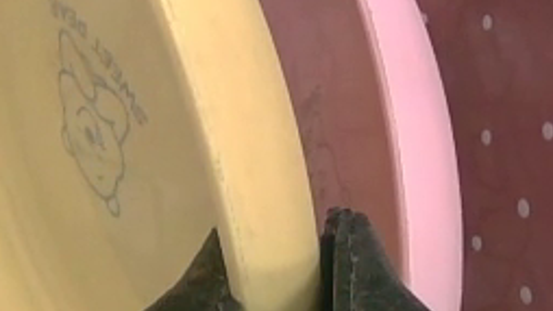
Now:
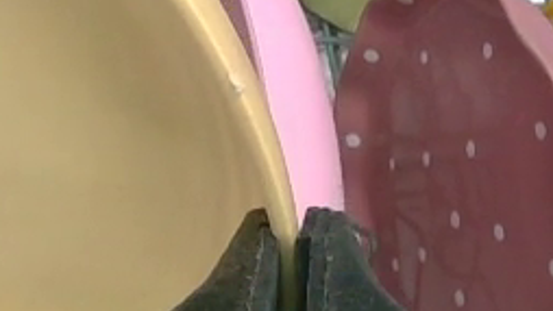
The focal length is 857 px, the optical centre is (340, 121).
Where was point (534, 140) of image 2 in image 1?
out of view
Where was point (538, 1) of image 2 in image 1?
out of view
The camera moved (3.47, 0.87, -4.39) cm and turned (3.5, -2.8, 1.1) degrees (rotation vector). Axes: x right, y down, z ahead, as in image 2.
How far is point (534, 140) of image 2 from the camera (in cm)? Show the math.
Same point in image 1: out of view, so can't triangulate
Estimated depth ≈ 28.8 cm
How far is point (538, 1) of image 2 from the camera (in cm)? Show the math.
Same point in image 1: out of view, so can't triangulate
Estimated depth ≈ 55.7 cm
